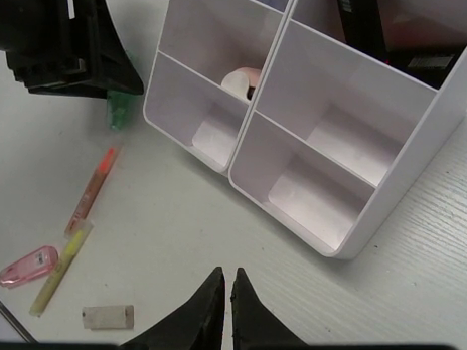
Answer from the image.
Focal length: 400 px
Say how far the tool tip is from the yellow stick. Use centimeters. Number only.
33.7
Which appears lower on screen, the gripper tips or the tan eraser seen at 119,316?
the tan eraser seen at 119,316
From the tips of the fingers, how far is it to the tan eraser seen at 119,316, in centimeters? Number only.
25.7
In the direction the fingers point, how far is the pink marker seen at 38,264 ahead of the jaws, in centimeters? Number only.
15.6
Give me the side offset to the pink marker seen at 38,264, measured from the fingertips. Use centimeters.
21.7 to the left
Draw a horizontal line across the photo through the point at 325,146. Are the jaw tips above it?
no
